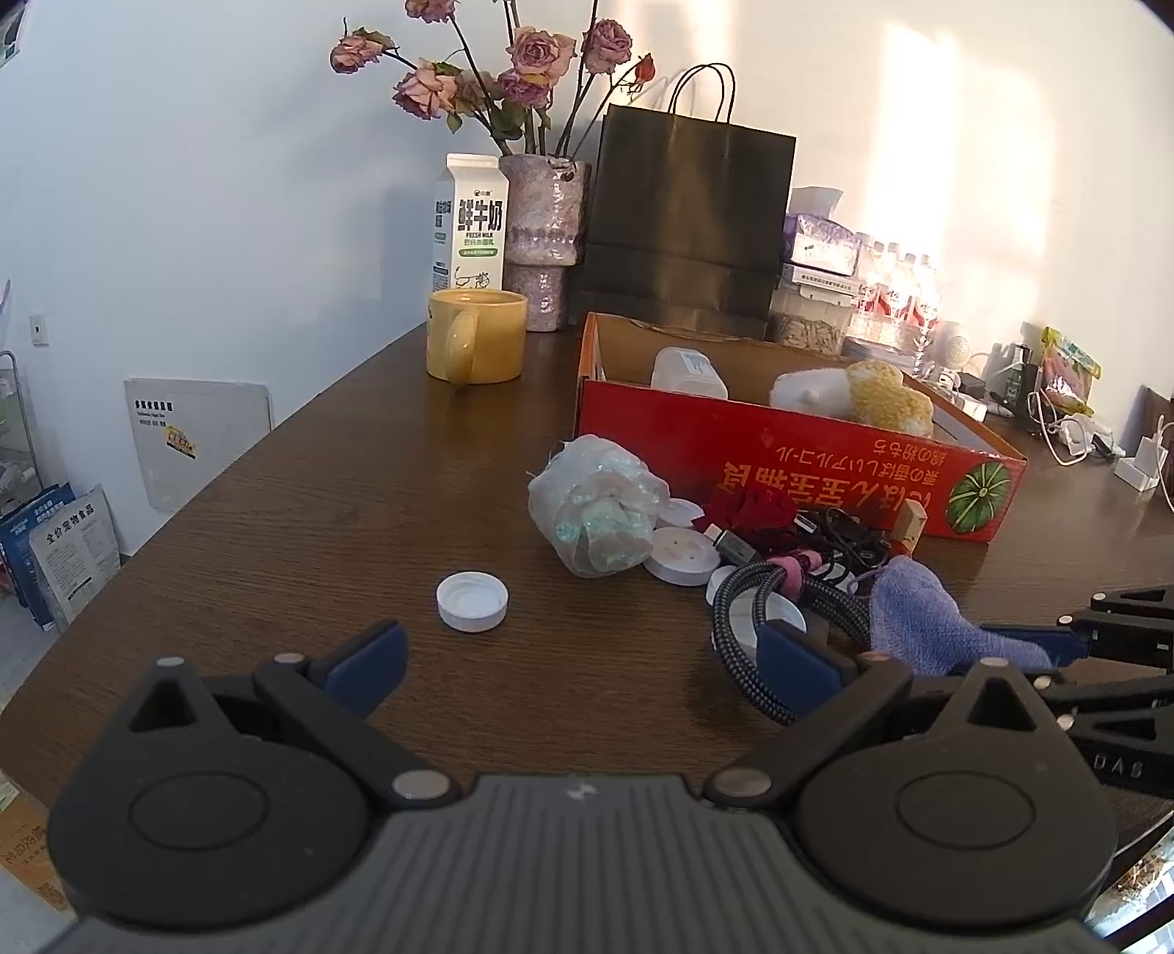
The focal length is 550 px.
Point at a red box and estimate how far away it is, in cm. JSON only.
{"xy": [800, 470], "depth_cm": 31.2}
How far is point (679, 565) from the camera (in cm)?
26.2
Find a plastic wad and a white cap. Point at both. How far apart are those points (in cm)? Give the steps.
Plastic wad: at (599, 514), depth ≈ 24.1 cm
White cap: at (472, 600), depth ≈ 22.3 cm
Difference in the image plane ≈ 6.4 cm
Depth difference = 24.1 − 22.3 = 1.8 cm
Total distance = √(difference in the image plane² + depth difference²) = √(6.4² + 1.8²) = 6.6 cm
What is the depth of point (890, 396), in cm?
36.2
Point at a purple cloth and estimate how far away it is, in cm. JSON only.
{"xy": [932, 624], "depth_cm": 20.7}
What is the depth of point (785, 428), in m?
0.299
